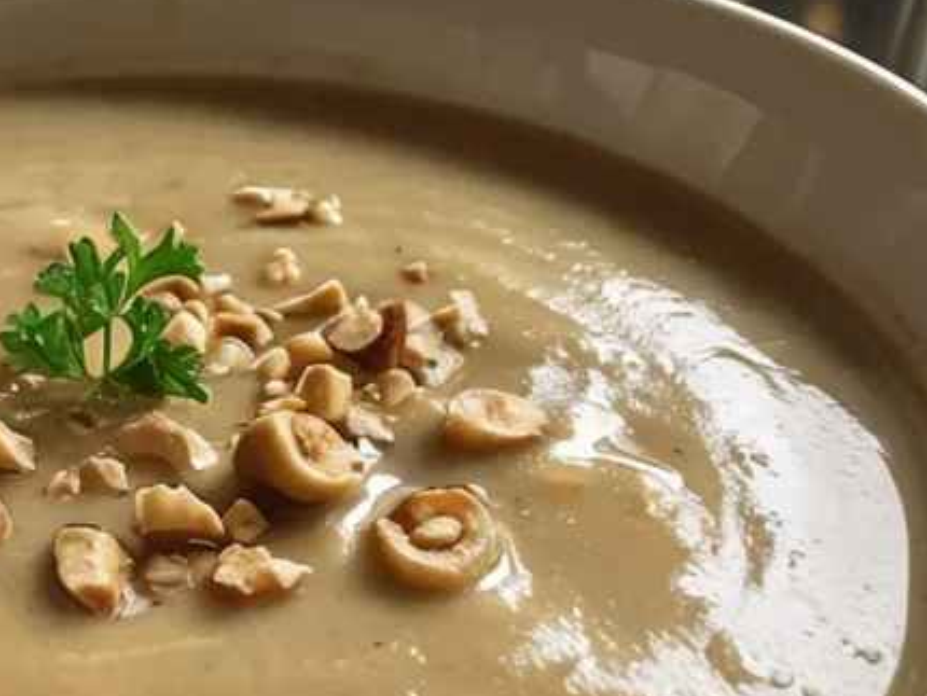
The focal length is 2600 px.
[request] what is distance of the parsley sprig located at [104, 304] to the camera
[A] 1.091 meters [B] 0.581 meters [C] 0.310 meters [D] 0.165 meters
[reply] [C] 0.310 meters
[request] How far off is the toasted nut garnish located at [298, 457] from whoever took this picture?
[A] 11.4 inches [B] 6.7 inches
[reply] [A] 11.4 inches
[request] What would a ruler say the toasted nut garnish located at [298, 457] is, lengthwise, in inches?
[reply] 0.6 inches
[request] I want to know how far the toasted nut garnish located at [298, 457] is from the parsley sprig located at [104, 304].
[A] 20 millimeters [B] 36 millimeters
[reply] [B] 36 millimeters
